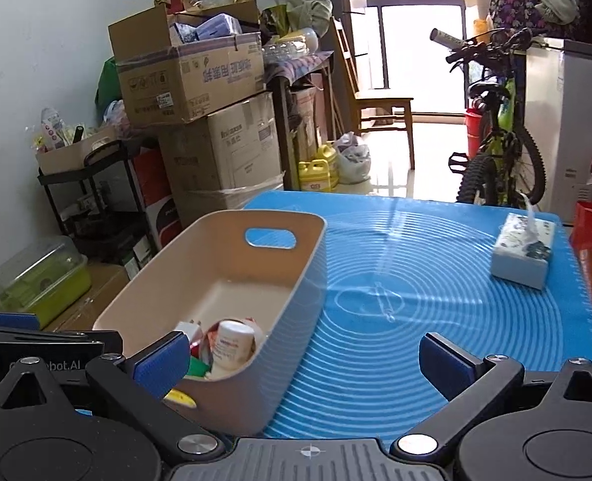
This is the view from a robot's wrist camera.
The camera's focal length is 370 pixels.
Please compare the pill bottle at pixel column 232, row 344 and the spot at pixel column 284, row 0 and say which is nearer to the camera.
The pill bottle at pixel column 232, row 344.
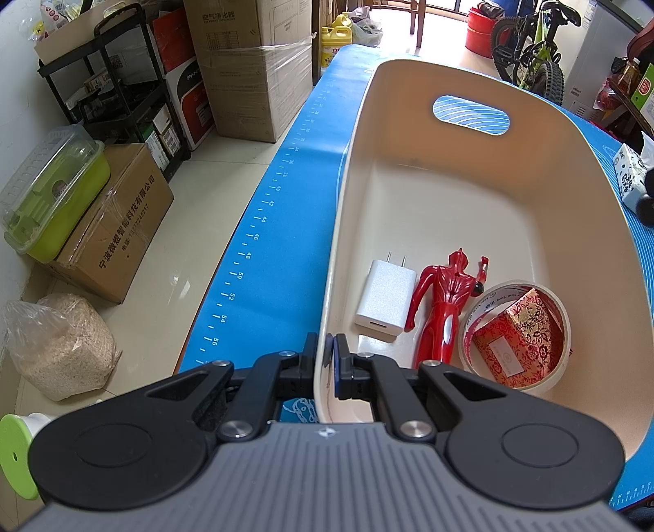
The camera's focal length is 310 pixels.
Please compare the red packet at pixel column 517, row 340 and the spot at pixel column 81, row 201 and say which is nearer to the camera.
The red packet at pixel column 517, row 340.
